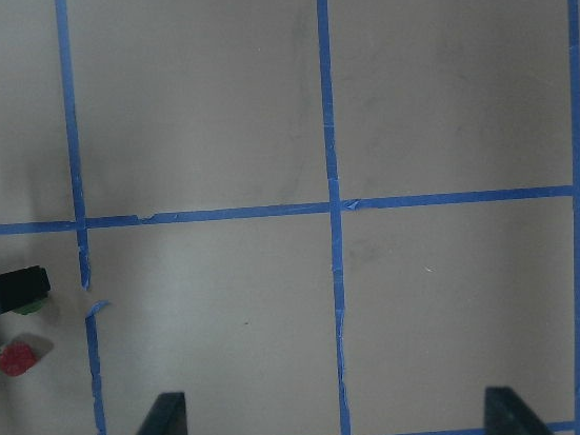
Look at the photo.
> Estimate how far the spot at pixel (262, 144) lies from the spot at pixel (174, 297) in the physical scene. [millimetres] Number only.
170
> Tell me the distance from the viewpoint to the spot at pixel (552, 292). [millimetres] Number only.
477
> Tell me the distance from the viewpoint to the spot at pixel (262, 144). [millimetres] Number only.
464
> Is distance camera to the spot at pixel (292, 305) smaller than 800 mm? Yes or no?
Yes.
